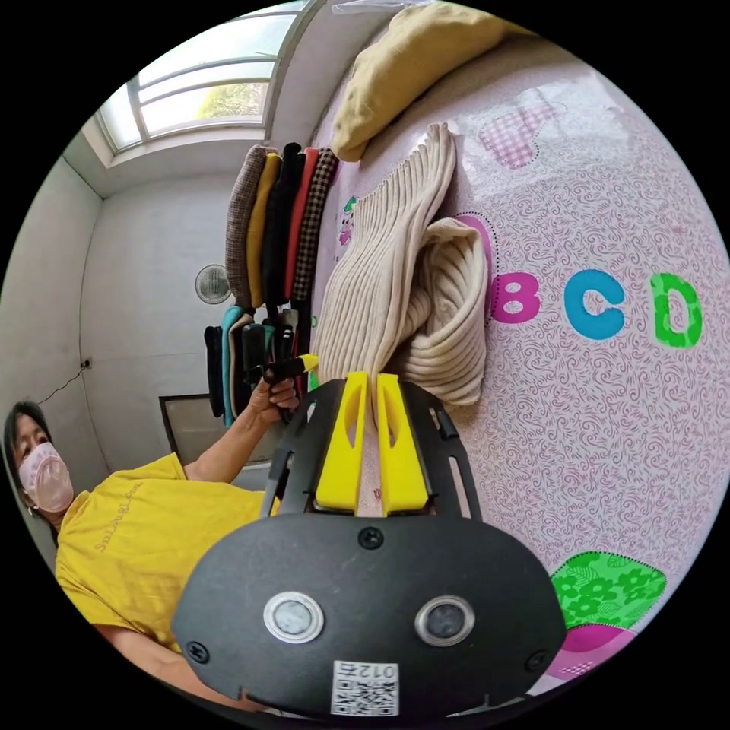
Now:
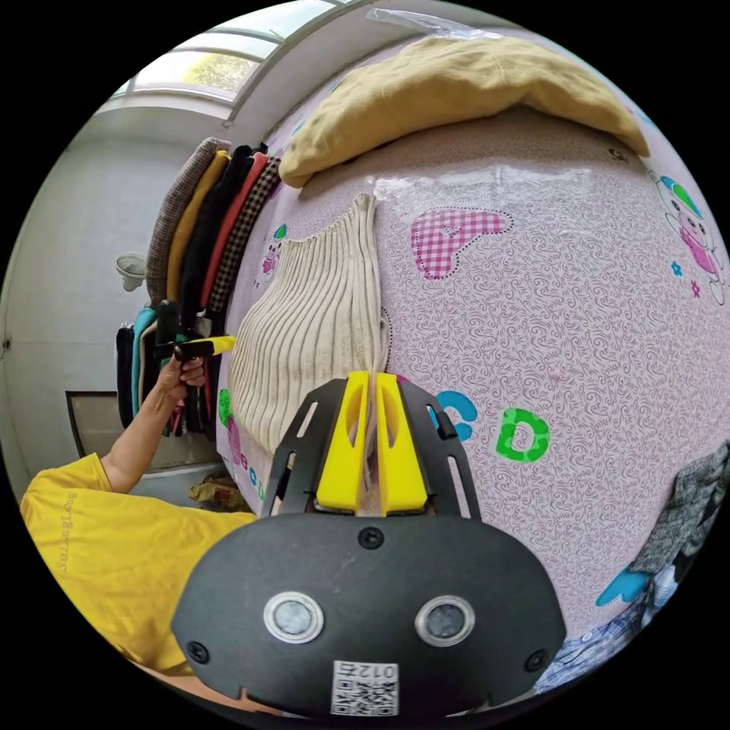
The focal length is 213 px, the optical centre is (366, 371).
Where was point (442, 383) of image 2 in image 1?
[572, 264]
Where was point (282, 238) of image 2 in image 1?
[353, 207]
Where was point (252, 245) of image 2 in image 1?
[325, 229]
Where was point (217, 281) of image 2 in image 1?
[297, 271]
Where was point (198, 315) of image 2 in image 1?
[284, 308]
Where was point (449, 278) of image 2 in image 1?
[536, 161]
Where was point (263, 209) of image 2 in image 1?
[328, 196]
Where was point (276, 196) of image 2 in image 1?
[337, 179]
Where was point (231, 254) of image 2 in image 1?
[306, 243]
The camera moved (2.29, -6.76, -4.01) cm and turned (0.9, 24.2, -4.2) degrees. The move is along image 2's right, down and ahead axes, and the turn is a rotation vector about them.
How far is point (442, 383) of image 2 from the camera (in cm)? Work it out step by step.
Match in image 1: (572, 264)
Lens distortion: too large to triangulate
Depth by eye ≈ 17.3 cm
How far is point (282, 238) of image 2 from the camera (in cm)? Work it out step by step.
Match in image 1: (353, 207)
Lens distortion: too large to triangulate
Depth by eye ≈ 38.8 cm
